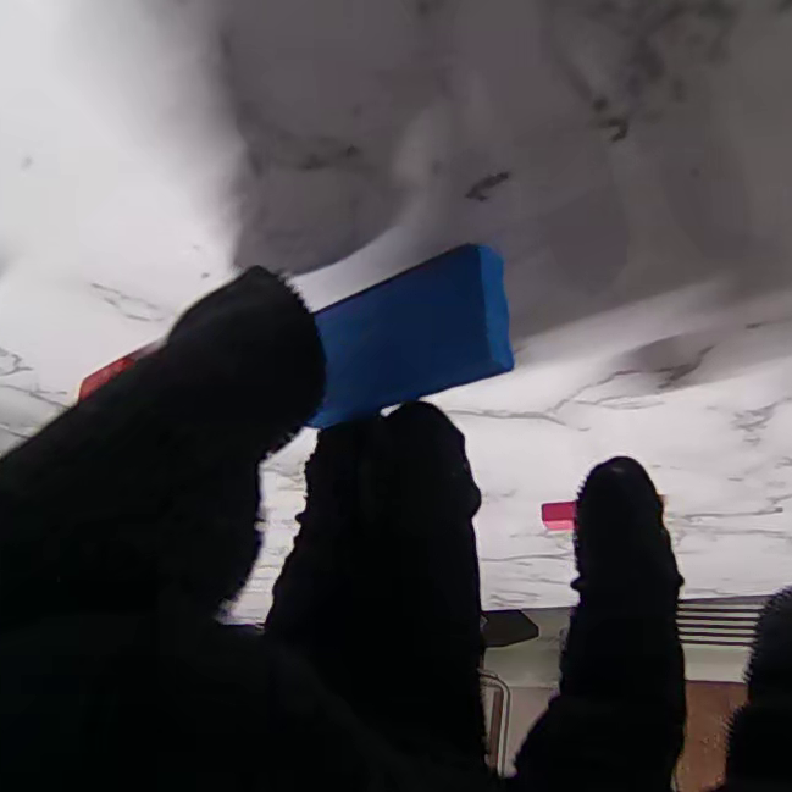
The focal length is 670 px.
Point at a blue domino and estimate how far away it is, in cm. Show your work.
Location: (416, 342)
Edge pixels: (386, 281), (422, 396)
Apparent size = √((422 − 386)² + (396 − 281)²) = 121 px
Physical size ≈ 2.0 cm
Distance = focal length × physical size / apparent size = 670 × 2.0 / 121 = 11.1 cm
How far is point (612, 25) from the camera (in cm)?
6.8
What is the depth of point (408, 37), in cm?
7.0
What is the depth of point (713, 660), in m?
0.534
